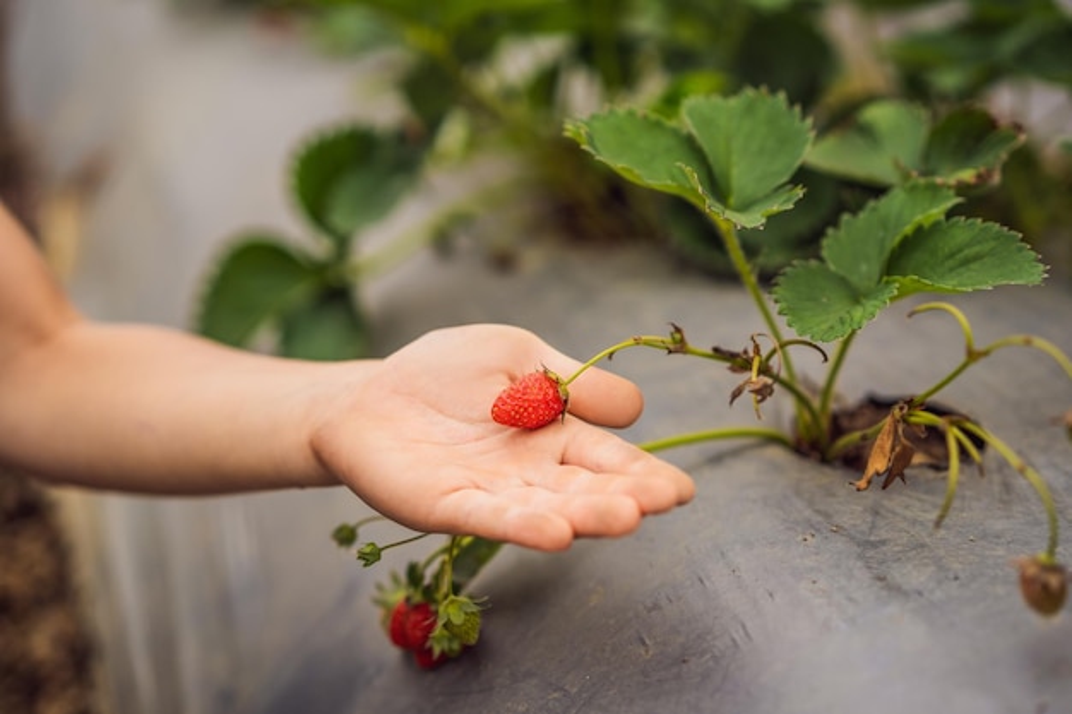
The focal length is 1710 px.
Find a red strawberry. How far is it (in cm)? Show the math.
Pixel: (531, 401)
Edges: (492, 416), (565, 389)
Size in pixels = sqrt((565 - 492)^2 + (416 - 389)^2) = 78 px
Physical size ≈ 2.5 cm
Depth = focal length * physical size / size in pixels = 1710 * 2.5 / 78 = 54.8 cm
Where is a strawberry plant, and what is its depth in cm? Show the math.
Pixel: (831, 285)
Edges: (605, 110), (1067, 577)
Size in pixels = sqrt((1067 - 605)^2 + (577 - 110)^2) = 657 px
Physical size ≈ 22.4 cm
Depth = focal length * physical size / size in pixels = 1710 * 22.4 / 657 = 58.3 cm
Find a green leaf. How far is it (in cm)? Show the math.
Pixel: (963, 259)
Edges: (891, 261), (1038, 257)
Size in pixels = sqrt((1038 - 891)^2 + (261 - 257)^2) = 147 px
Physical size ≈ 4.7 cm
Depth = focal length * physical size / size in pixels = 1710 * 4.7 / 147 = 54.7 cm
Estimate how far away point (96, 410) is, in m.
0.69
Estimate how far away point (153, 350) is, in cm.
71.4
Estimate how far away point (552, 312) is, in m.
0.78
